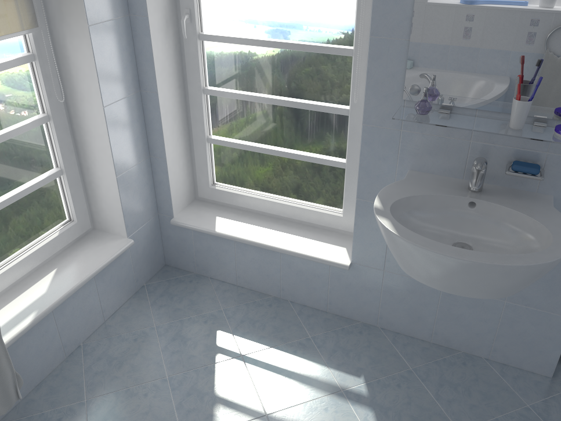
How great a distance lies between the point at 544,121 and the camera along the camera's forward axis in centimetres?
172

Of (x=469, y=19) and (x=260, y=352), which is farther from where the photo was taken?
(x=260, y=352)

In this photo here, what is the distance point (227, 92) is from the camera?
95.8 inches

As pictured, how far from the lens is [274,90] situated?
233 centimetres

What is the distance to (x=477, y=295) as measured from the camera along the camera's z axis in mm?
1648

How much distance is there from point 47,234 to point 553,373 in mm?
2284

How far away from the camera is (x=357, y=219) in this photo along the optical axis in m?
2.22

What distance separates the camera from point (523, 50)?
1.65m

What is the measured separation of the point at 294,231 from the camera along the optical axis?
8.43 ft

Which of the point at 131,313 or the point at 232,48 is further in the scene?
the point at 131,313

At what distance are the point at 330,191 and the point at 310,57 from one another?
2.08 ft

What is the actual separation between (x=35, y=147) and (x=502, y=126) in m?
1.82

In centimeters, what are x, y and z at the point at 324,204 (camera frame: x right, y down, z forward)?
(21, -3, 251)

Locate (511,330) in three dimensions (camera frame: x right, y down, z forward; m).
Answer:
(0.97, 0.51, 2.17)

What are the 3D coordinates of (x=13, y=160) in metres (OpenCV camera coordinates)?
(-1.08, -0.20, 2.07)

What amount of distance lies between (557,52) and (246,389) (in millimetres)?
1687

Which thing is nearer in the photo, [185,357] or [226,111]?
[185,357]

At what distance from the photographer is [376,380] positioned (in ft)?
7.19

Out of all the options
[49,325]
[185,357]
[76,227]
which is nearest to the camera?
[49,325]

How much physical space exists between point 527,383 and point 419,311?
20.4 inches

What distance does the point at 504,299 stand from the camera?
2.11 m

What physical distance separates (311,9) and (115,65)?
2.83 feet

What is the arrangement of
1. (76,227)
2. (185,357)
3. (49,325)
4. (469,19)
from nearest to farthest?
(469,19), (49,325), (185,357), (76,227)
